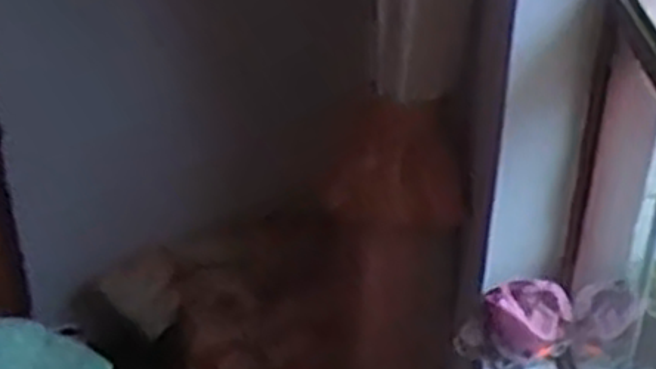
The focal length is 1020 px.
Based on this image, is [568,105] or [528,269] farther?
[528,269]

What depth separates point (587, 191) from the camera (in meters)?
1.187

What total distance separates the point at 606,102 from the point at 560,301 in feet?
0.860

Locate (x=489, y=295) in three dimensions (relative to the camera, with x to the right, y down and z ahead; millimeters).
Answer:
(202, 139, 1258)

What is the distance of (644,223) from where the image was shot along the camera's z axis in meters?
1.176

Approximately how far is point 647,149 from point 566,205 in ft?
0.436

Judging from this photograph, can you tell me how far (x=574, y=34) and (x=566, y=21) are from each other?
1.8cm

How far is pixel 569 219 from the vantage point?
48.08 inches

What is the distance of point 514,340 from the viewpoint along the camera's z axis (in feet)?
4.072

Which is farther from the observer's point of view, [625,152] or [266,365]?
[266,365]

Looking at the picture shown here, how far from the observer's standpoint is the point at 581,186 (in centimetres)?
119.0

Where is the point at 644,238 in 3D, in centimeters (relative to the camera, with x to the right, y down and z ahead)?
(37.9, 6.4, 119.0)

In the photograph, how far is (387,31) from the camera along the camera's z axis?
1355 millimetres

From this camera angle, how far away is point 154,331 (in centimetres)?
196.0

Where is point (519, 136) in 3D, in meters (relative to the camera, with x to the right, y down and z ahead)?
(0.228, -0.058, 1.207)

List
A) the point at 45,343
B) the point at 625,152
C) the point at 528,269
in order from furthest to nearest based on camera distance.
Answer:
1. the point at 45,343
2. the point at 528,269
3. the point at 625,152

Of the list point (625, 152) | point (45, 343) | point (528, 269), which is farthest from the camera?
point (45, 343)

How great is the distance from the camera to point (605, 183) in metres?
1.175

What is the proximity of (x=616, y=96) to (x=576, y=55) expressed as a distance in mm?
65

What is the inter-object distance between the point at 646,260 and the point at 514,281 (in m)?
0.168

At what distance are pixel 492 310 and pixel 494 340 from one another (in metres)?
0.040

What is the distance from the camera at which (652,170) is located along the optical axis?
1.138 m

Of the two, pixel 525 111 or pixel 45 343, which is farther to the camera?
pixel 45 343
